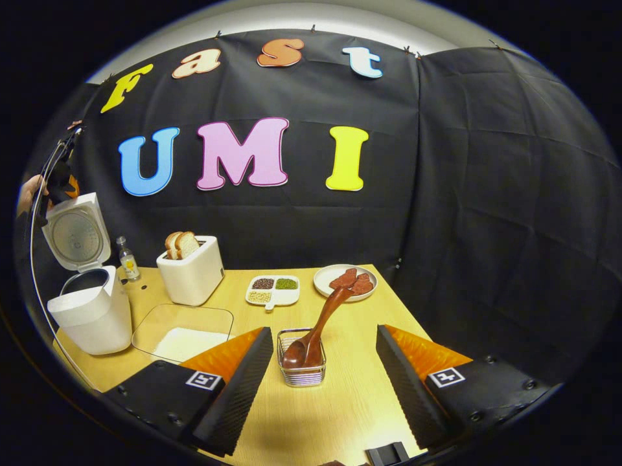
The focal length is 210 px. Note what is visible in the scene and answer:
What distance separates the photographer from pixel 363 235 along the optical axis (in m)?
0.884

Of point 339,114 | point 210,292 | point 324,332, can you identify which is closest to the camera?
point 324,332

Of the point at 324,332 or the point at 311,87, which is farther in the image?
the point at 311,87

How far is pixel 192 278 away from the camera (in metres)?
0.478

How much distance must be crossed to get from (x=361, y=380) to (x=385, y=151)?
906 millimetres

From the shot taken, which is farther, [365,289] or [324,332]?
[365,289]

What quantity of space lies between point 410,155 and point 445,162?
0.172 m

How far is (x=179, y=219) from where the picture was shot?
0.715 meters

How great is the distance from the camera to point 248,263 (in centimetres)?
82.3

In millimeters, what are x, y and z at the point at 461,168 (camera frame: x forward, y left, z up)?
(647, -613, 309)

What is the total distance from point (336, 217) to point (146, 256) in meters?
0.885

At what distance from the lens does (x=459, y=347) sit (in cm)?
60.7

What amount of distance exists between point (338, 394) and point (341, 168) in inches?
31.80

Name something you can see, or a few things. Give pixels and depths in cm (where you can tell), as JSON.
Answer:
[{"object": "wooden spoon", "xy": [332, 302], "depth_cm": 31.3}, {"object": "white rice cooker", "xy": [92, 314]}, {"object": "white toaster", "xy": [192, 270], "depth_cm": 47.9}, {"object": "wire chopstick holder", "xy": [301, 370]}, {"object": "small bottle", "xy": [127, 259]}]

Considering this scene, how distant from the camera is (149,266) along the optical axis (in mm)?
725

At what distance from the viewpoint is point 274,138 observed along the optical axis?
27.41 inches

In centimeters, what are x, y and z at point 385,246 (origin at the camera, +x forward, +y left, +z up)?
(92.3, -34.5, -6.9)

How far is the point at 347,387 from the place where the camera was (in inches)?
10.34
